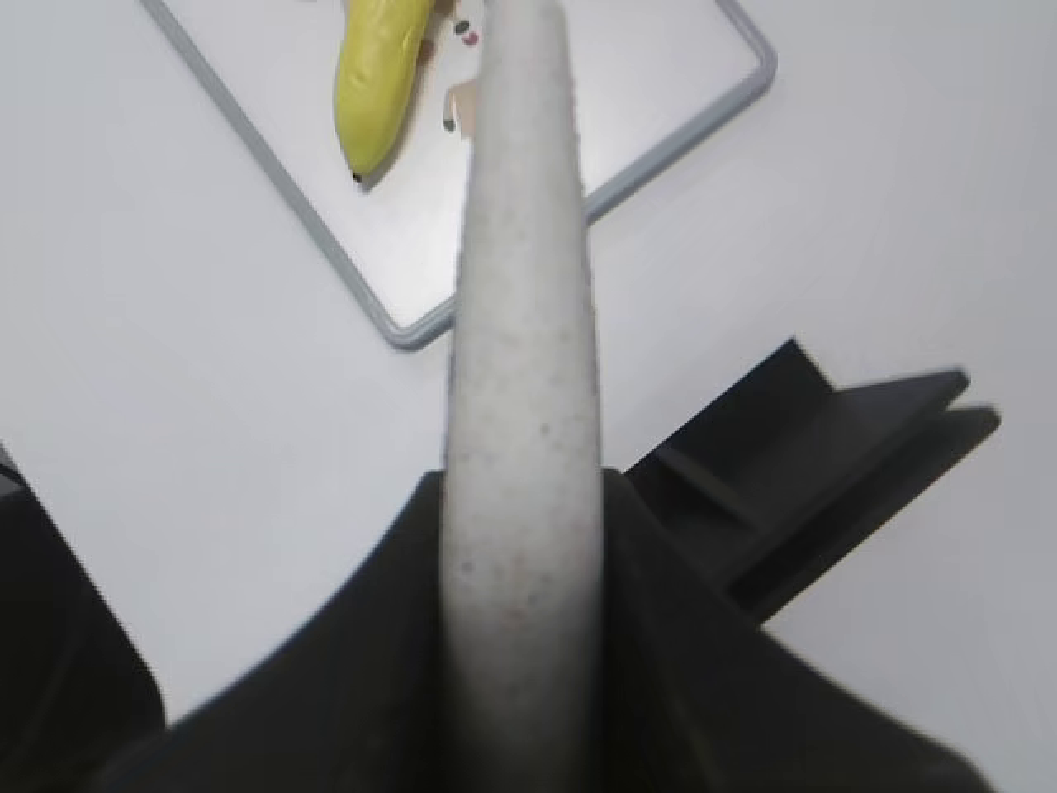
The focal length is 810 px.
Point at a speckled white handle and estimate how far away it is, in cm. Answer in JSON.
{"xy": [522, 486], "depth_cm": 8.6}
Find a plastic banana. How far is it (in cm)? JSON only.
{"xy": [383, 28], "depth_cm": 34.8}
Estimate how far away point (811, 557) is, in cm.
24.0
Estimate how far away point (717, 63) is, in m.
0.376
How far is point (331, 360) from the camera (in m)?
0.379
